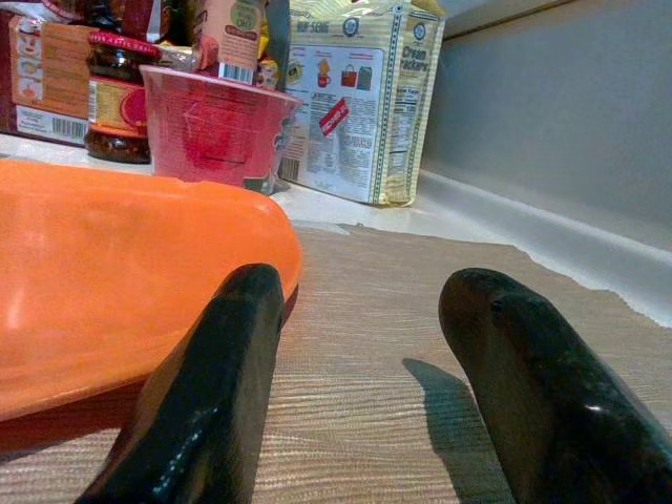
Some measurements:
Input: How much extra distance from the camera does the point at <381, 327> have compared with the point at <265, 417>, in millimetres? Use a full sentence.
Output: The additional distance from the camera to the point at <381, 327>, beyond the point at <265, 417>, is 60 mm.
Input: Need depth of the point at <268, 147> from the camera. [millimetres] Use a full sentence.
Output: The camera is separated from the point at <268, 147> by 339 mm.
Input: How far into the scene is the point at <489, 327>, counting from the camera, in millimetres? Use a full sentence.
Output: The point at <489, 327> lies at roughly 81 mm from the camera.
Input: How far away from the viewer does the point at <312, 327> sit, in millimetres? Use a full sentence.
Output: Measured from the camera, the point at <312, 327> is 139 mm away.
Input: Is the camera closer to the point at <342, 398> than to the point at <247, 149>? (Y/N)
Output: Y.
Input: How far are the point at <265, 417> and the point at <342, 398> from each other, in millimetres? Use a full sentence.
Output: The actual distance between the point at <265, 417> and the point at <342, 398> is close to 24 mm.
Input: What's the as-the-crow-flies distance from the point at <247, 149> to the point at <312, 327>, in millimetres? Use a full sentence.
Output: The estimated distance from the point at <312, 327> to the point at <247, 149> is 221 mm.
